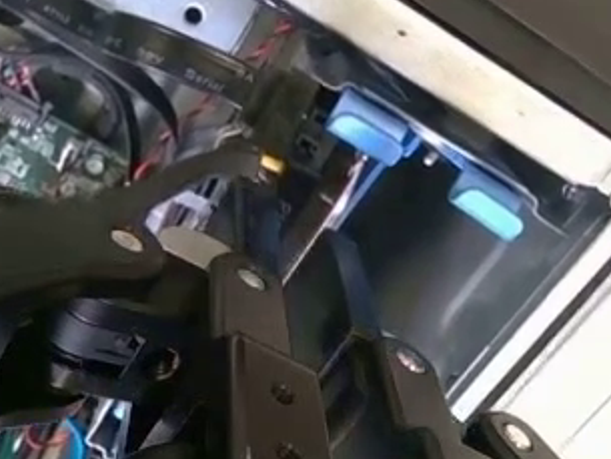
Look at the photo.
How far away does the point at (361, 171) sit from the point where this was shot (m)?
0.187 metres
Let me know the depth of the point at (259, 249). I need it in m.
0.142 metres
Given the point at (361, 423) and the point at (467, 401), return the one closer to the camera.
The point at (361, 423)
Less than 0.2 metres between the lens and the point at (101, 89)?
No
